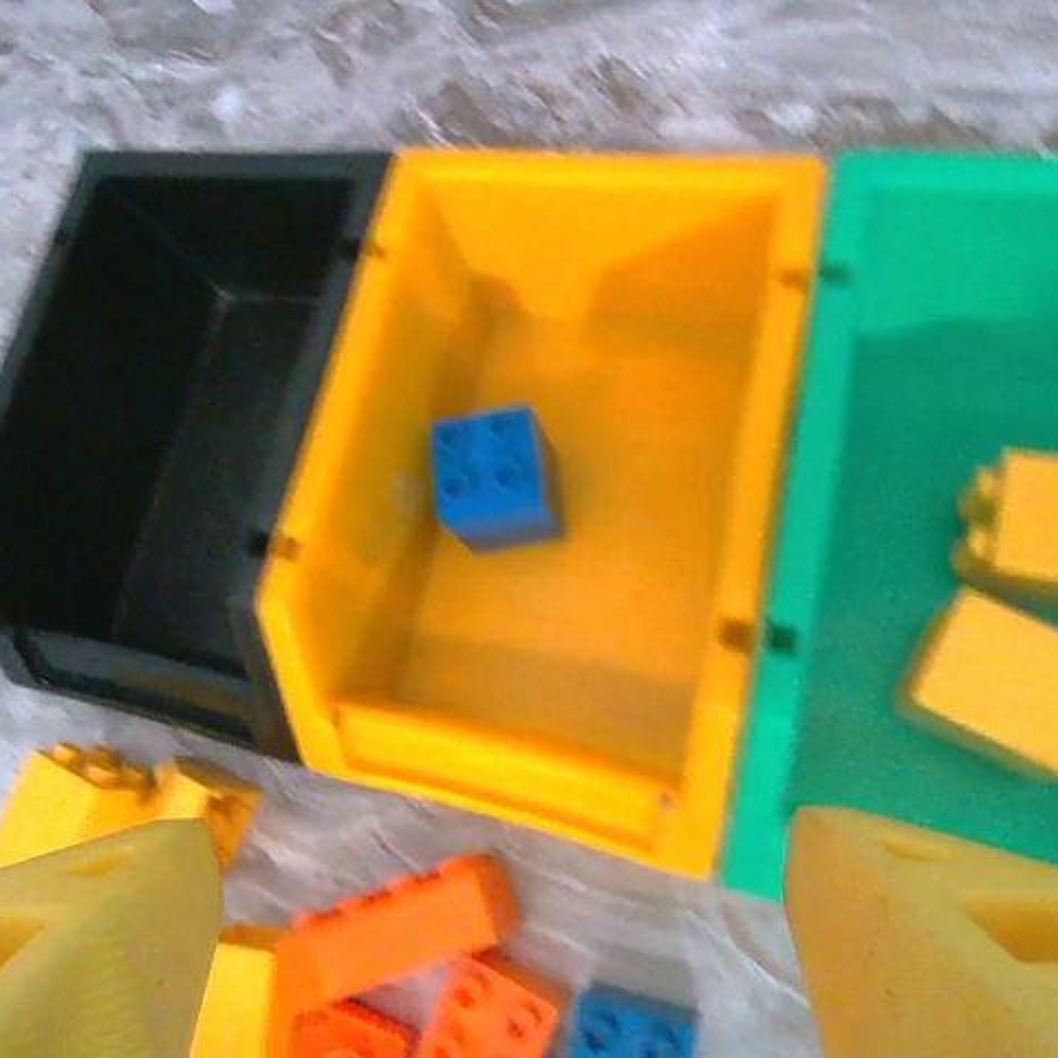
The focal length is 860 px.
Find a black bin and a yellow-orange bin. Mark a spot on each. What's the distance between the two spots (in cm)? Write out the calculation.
Black bin: pixel (117, 441), depth ≈ 31.5 cm
Yellow-orange bin: pixel (600, 598), depth ≈ 27.5 cm
Offset in the image plane ≈ 18.0 cm
Depth offset = 31.5 − 27.5 = 4.0 cm
Straight-line distance = √(offset in the image plane² + depth offset²) = √(18.0² + 4.0²) = 18.4 cm
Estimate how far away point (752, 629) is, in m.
0.186
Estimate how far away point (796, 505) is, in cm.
19.0
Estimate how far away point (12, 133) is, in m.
0.431
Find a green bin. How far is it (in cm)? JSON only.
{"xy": [931, 331], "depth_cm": 25.8}
